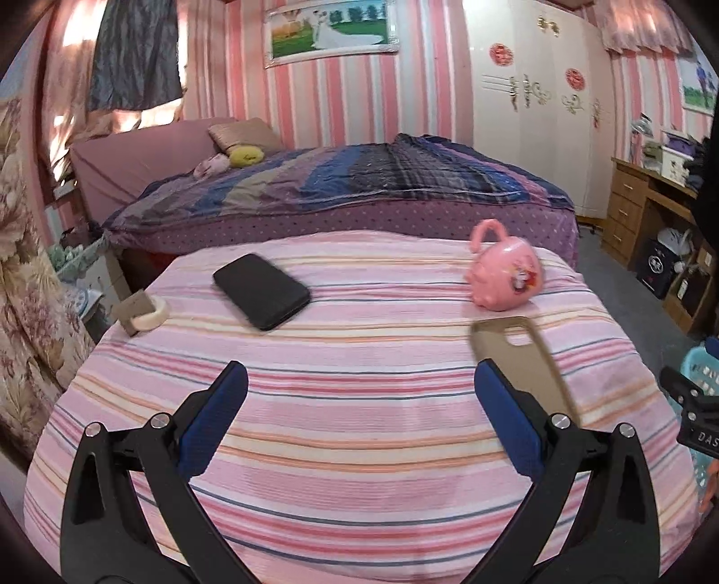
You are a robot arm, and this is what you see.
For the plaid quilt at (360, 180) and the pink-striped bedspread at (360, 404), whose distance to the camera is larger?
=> The plaid quilt is more distant.
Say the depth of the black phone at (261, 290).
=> It's about 32.6 centimeters away.
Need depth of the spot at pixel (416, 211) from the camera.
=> The spot at pixel (416, 211) sits about 80.7 centimeters away.
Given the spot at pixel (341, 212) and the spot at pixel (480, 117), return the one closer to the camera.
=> The spot at pixel (341, 212).
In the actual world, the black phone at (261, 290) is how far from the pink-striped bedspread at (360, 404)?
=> 19.2 centimeters or so.
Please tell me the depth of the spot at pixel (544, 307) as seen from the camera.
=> It's 28.0 centimeters away.
